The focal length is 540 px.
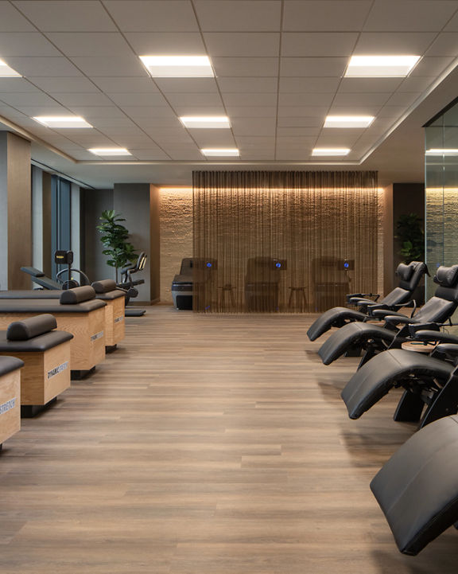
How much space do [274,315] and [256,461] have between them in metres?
8.30

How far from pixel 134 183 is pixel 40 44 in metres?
8.04

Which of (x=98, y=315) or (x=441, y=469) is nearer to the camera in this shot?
(x=441, y=469)

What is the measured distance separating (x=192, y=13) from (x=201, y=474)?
11.7 feet

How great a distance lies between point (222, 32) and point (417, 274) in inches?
134

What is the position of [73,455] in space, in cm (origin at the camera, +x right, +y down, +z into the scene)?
(-86, 93, 297)

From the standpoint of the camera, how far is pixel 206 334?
26.4ft

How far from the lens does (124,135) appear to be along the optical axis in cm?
864

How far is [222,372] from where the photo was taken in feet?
17.2

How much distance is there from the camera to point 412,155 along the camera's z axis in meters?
9.87

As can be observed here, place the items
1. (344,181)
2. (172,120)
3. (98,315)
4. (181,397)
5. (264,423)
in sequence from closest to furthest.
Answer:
(264,423) < (181,397) < (98,315) < (172,120) < (344,181)

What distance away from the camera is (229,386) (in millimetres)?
4668

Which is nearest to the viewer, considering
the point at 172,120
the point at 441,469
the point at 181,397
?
the point at 441,469

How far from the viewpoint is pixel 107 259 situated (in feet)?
48.1

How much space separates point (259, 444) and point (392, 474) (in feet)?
4.08

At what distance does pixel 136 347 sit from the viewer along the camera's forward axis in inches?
268

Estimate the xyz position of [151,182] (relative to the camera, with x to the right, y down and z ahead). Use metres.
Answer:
(-1.87, -2.51, 13.02)

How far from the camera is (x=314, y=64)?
17.9 feet

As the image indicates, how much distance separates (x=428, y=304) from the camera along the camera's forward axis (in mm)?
5254

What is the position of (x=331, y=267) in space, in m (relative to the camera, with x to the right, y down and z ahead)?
(2.20, -0.42, 11.51)

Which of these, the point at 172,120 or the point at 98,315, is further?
the point at 172,120

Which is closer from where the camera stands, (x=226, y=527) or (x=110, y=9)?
(x=226, y=527)

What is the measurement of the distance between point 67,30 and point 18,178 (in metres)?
4.13
